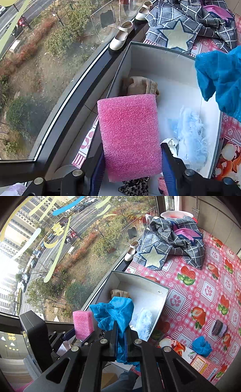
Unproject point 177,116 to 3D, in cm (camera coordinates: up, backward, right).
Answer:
(-4.1, -28.9, 13.0)

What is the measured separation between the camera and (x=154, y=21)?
1.251 ft

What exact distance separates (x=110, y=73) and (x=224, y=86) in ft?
2.576

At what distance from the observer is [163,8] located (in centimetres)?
39.9

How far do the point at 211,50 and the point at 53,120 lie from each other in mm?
813

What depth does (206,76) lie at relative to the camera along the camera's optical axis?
0.255ft

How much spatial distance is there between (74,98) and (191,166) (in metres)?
0.684

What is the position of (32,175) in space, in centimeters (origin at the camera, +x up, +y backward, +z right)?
(-39.8, -53.2, -49.3)

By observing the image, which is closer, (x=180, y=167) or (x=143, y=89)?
(x=180, y=167)

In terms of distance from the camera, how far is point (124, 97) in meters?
0.104

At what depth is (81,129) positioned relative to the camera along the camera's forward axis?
83.8cm

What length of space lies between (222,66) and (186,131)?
19.9 centimetres

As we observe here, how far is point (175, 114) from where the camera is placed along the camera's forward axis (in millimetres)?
290

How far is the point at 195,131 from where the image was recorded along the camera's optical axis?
0.230 metres

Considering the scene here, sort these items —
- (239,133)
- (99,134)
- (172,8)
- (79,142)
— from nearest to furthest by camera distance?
(99,134) → (239,133) → (172,8) → (79,142)

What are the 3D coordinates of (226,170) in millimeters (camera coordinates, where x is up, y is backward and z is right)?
(-139, -178, 210)

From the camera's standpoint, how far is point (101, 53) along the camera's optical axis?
828 mm

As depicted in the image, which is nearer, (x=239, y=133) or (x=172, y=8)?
(x=239, y=133)

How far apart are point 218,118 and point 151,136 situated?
0.586 feet

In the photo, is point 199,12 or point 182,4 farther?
point 182,4

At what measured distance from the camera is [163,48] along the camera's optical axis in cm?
24.6

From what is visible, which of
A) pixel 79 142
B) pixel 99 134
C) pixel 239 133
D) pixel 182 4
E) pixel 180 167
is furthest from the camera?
pixel 79 142

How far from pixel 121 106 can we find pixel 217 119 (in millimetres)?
199
